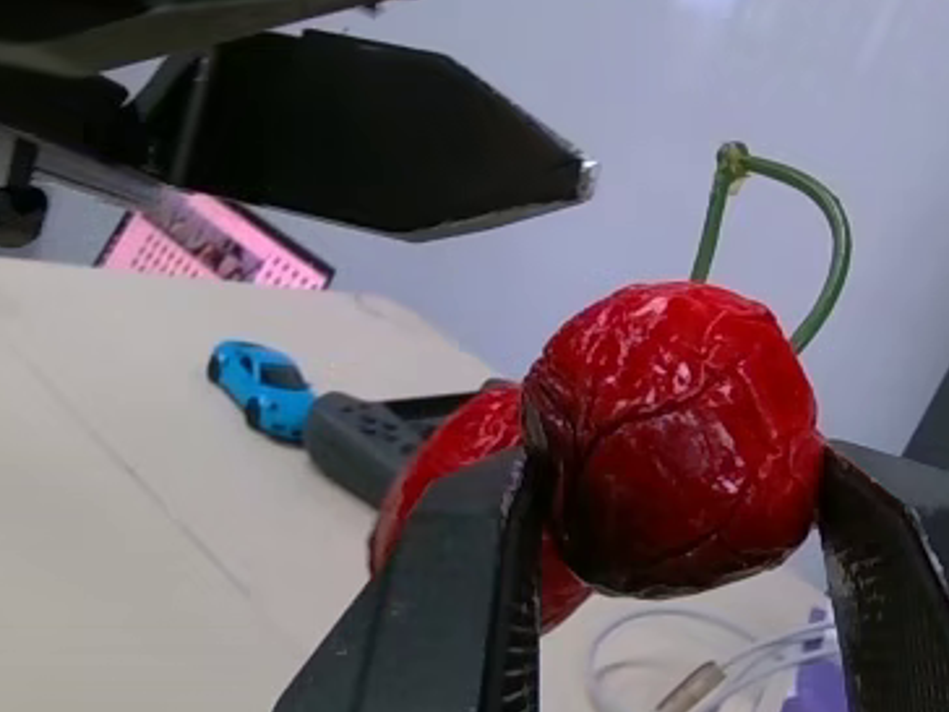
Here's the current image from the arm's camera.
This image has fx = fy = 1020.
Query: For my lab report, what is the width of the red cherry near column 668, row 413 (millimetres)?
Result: The red cherry near column 668, row 413: about 26 millimetres.
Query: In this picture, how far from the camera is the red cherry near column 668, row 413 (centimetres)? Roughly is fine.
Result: Its depth is about 9 centimetres.
